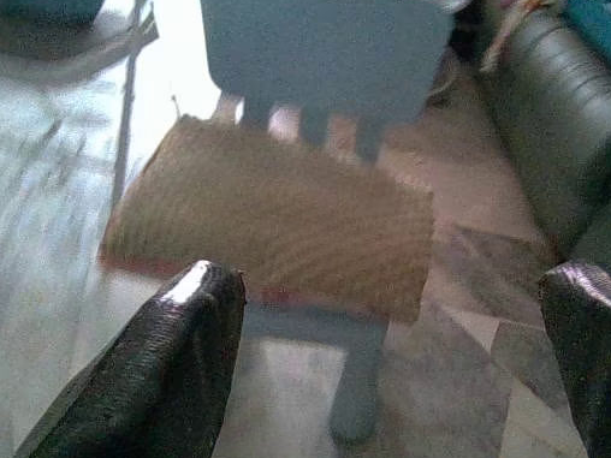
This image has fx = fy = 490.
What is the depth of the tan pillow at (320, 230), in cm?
65.8
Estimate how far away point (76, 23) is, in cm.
96.9
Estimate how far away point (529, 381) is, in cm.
99.4
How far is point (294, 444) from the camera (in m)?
0.840
